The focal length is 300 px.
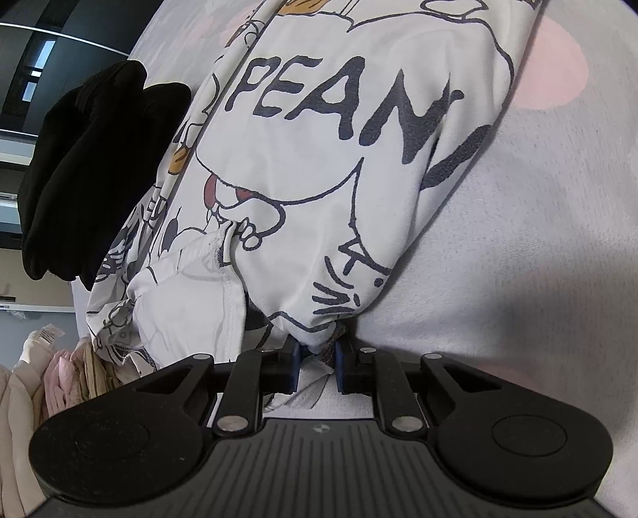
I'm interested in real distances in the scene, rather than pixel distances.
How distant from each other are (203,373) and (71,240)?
0.968 feet

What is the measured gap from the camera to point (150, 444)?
47mm

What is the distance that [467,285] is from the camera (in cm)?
11.1

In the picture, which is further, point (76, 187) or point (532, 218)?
point (76, 187)

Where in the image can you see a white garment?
[319, 179]

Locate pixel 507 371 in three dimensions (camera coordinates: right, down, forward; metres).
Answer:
(0.074, 0.042, 0.097)

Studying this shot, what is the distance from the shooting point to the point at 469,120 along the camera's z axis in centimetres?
9.9

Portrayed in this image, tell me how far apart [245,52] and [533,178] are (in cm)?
23.0

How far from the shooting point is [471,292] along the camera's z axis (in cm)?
11.0

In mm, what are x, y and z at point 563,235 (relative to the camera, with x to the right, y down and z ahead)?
(94, -12, 87)

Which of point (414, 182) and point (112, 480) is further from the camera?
point (414, 182)

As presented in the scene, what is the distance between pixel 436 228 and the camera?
121 mm

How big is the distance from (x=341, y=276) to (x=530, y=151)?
10.0 cm

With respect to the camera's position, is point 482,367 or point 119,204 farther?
point 119,204

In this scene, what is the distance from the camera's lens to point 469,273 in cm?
11.1

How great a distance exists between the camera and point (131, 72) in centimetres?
19.9

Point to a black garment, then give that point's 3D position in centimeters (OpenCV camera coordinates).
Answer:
[92, 167], at (-22.3, -9.6, 21.4)

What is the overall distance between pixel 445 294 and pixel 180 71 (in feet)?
1.507

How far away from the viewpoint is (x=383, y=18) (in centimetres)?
12.2

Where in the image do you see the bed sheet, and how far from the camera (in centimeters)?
[518,239], 9.9 centimeters
